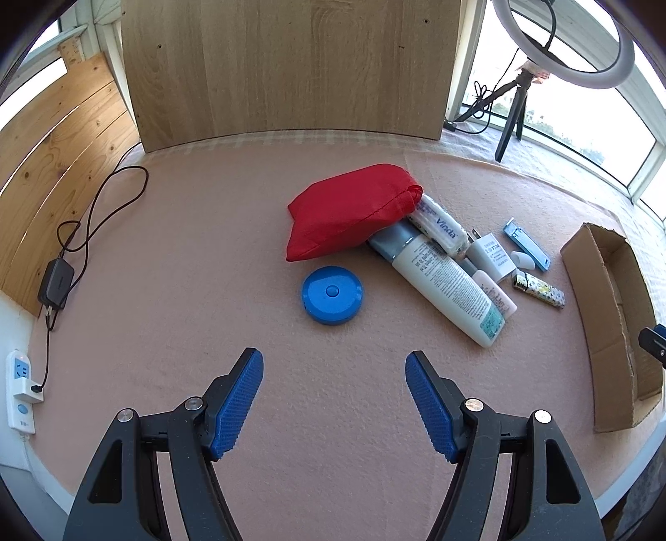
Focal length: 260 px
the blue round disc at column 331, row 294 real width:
5 cm
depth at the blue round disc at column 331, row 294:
21 cm
